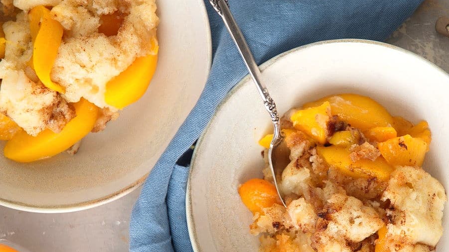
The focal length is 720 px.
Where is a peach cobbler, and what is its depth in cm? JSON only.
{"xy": [348, 203], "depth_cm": 41.0}
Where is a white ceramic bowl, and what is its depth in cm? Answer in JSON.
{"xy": [445, 162], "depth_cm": 44.5}
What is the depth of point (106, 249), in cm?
49.0
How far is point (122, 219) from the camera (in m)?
0.489
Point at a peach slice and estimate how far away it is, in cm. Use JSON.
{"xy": [52, 139], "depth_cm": 42.3}
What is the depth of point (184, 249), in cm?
47.0
